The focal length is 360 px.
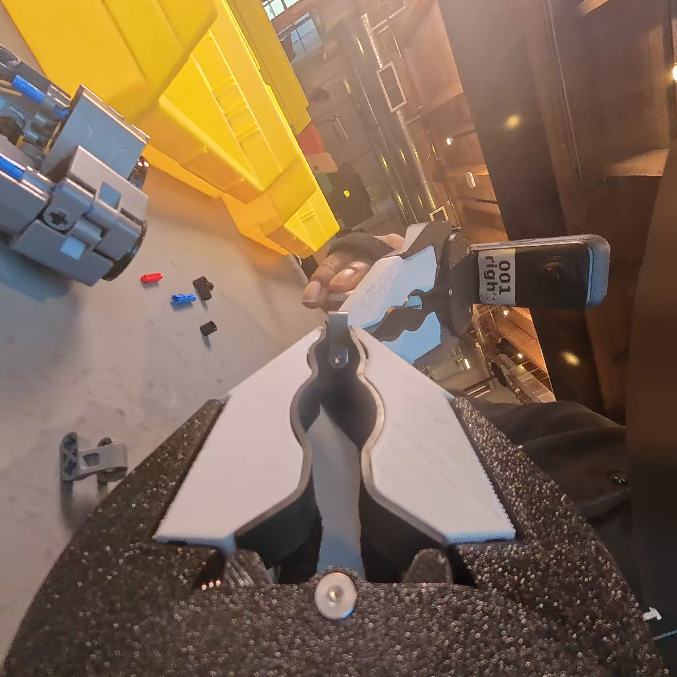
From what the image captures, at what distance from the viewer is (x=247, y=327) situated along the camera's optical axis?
30.8 cm

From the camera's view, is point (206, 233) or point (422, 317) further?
point (206, 233)

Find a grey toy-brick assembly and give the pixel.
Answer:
(32, 160)

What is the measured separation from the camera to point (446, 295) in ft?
0.792

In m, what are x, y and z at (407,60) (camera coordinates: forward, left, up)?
(5.159, -0.943, 3.662)

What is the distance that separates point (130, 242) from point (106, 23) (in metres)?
0.152

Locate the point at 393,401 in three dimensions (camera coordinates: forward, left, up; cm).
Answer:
(9.4, -1.5, -1.7)

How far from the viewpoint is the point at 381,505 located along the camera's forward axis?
0.220 feet

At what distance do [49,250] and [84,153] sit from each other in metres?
0.034

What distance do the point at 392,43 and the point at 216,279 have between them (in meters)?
5.988

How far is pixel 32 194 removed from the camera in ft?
0.371

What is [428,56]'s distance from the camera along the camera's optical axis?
4.793m

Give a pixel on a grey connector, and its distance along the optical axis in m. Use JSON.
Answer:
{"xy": [92, 458], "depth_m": 0.113}

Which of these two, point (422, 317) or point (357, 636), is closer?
point (357, 636)

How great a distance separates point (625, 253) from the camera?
362.3 centimetres

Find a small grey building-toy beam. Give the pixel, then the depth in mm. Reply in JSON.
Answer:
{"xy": [336, 322], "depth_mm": 135}

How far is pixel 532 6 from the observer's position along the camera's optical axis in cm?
310.0

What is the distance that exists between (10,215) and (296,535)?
5.03 inches

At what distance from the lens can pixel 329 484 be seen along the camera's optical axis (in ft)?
1.008

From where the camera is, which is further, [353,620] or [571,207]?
[571,207]
